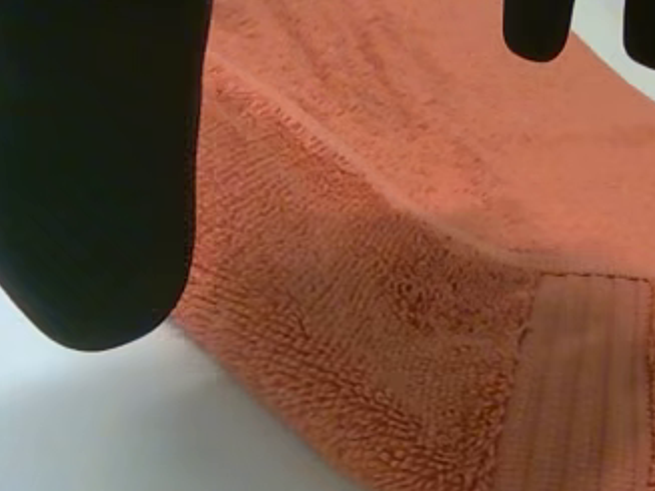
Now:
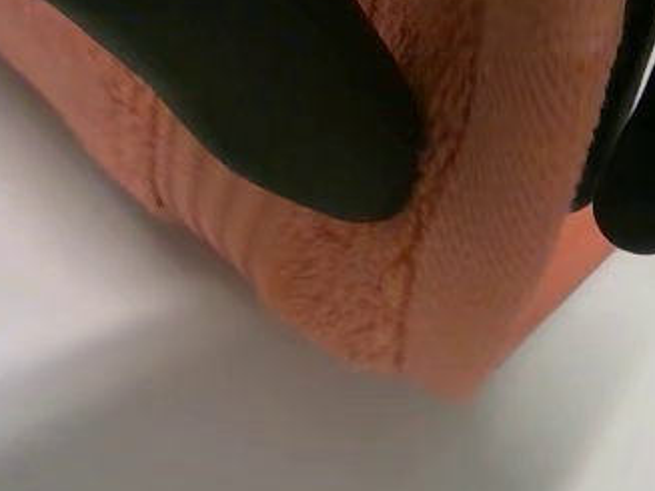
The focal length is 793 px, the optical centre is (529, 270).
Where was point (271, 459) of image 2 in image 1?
out of view
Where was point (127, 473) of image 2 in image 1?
out of view
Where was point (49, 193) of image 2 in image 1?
out of view
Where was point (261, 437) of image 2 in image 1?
out of view
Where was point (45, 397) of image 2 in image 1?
out of view
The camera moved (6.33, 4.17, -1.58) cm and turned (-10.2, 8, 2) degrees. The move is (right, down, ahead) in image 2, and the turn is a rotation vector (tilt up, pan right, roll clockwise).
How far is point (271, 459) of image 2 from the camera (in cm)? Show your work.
Same point in image 1: out of view, so can't triangulate
Estimated depth ≈ 16.6 cm
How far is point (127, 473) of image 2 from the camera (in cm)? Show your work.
Same point in image 1: out of view, so can't triangulate
Estimated depth ≈ 14.7 cm
